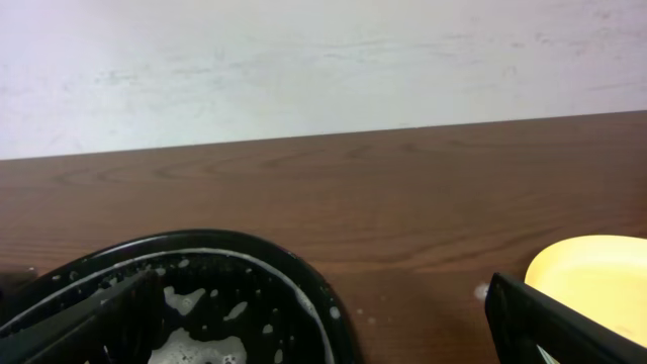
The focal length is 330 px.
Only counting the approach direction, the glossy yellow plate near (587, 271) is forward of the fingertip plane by 6 inches.
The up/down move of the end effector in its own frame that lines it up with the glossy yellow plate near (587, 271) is 5 inches down.
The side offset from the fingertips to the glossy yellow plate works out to 9 inches to the right.
